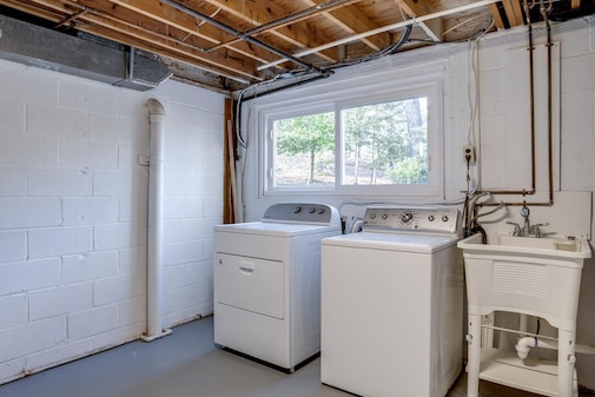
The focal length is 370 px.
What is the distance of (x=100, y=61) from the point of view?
2.62m

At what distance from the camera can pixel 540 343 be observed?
6.30ft

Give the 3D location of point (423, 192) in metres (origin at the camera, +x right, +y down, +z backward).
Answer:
(0.93, -0.04, -2.66)

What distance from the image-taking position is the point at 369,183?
2954mm

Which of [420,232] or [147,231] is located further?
[147,231]

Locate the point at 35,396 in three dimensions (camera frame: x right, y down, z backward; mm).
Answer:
(-1531, 1162, -2203)

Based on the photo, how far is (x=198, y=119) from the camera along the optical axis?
3514 mm

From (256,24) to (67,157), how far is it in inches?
63.2

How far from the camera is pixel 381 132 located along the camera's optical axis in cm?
293

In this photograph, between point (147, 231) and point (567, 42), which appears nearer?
point (567, 42)

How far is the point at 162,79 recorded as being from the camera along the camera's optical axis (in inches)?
117

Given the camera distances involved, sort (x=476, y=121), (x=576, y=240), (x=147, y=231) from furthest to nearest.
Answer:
1. (x=147, y=231)
2. (x=476, y=121)
3. (x=576, y=240)

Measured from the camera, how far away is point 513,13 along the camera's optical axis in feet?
6.95

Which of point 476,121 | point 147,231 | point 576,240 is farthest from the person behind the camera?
point 147,231

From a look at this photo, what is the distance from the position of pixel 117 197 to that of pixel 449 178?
8.25 feet

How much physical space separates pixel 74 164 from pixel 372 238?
216 cm

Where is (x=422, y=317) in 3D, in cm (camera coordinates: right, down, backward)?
(65, 62, -187)

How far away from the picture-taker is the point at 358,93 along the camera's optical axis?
299cm

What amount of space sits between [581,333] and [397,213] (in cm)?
128

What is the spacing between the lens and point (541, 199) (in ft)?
7.24

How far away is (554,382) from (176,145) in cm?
316

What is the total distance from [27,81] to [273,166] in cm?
198
